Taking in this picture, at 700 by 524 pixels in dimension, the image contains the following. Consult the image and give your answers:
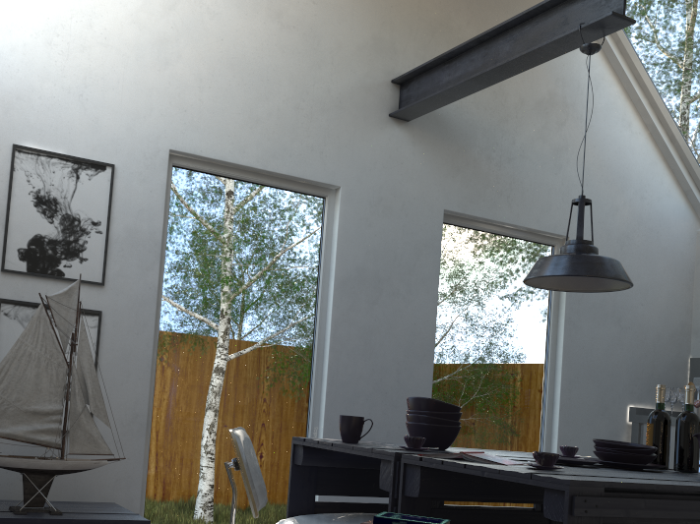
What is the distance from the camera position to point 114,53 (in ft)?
13.7

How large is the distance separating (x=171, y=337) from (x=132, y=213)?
639mm

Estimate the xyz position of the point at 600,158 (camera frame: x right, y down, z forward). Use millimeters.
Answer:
(1607, -650, 5806)

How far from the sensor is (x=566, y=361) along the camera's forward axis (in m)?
5.48

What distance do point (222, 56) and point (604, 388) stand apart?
10.3 ft

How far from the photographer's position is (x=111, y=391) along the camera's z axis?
3.96 m

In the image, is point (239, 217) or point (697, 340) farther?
point (697, 340)

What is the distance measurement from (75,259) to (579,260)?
222cm

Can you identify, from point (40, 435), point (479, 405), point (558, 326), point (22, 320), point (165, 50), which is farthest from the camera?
point (558, 326)

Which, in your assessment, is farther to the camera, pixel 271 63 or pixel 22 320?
pixel 271 63

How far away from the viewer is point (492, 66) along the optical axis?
13.9 ft

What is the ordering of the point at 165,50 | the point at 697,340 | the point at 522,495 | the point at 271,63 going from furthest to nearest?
the point at 697,340 > the point at 271,63 > the point at 165,50 > the point at 522,495

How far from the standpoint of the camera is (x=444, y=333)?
5105 millimetres

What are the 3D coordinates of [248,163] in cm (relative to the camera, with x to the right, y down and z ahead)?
(-52, -50, 447)

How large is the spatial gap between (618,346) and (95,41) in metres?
3.70

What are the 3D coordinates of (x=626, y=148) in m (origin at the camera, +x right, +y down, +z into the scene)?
(1.81, -0.73, 5.94)

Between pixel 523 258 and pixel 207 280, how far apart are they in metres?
2.11

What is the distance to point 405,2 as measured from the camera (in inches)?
201

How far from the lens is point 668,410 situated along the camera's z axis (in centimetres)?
592

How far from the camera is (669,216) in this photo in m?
6.10

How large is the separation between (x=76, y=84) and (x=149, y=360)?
1.34 metres

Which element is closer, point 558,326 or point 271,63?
point 271,63

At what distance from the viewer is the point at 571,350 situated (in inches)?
217
